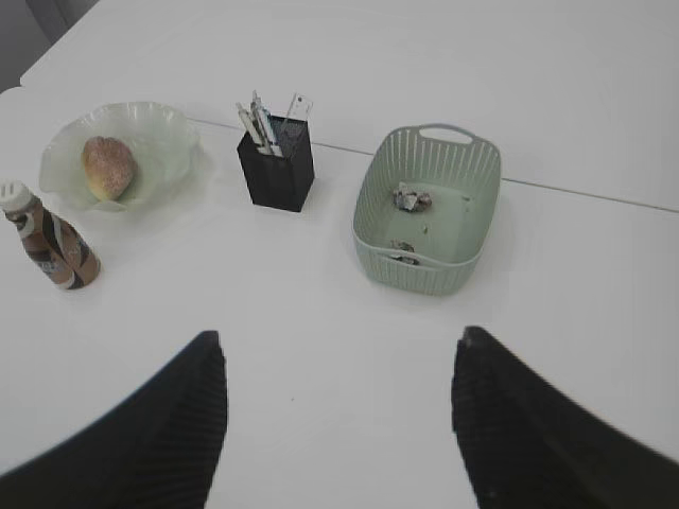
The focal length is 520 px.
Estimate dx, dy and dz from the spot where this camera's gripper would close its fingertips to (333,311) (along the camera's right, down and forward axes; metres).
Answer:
(-0.008, 0.067, 0.504)

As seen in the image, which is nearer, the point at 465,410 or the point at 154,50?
the point at 465,410

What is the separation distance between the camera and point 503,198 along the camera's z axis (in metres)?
0.718

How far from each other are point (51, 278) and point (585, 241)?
665 mm

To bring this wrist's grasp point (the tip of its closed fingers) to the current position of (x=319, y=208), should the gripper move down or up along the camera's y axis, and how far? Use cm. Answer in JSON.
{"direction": "up", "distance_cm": 6.2}

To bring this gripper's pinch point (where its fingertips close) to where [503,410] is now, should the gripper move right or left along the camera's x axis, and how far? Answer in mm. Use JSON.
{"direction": "right", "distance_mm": 28}

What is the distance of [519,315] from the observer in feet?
2.000

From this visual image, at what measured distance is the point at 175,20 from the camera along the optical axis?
1039 mm

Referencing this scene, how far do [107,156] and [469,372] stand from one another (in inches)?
28.57

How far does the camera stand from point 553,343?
0.586m

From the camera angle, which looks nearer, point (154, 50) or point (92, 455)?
point (92, 455)

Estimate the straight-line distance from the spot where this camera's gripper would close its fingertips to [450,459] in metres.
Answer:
0.454

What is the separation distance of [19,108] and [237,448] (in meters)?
0.719

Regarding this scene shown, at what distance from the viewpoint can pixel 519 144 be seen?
2.557ft

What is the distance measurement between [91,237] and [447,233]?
482 millimetres

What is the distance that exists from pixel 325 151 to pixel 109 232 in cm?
32.8

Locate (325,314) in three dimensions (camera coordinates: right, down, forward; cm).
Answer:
(-2.0, 9.6, 62.3)

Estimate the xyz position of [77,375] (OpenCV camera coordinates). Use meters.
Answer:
(-0.298, 0.160, 0.594)

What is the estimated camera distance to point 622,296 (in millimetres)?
617

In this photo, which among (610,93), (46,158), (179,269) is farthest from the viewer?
(610,93)

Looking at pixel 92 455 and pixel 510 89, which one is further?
pixel 510 89

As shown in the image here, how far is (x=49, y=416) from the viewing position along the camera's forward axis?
1.864 feet

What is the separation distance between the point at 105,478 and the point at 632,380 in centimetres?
60.9

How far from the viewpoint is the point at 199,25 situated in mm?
1024

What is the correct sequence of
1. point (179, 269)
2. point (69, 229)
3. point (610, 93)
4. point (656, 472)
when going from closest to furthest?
1. point (656, 472)
2. point (69, 229)
3. point (179, 269)
4. point (610, 93)

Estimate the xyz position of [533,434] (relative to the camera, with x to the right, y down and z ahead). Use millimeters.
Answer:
(28, 29, 76)

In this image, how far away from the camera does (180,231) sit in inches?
28.14
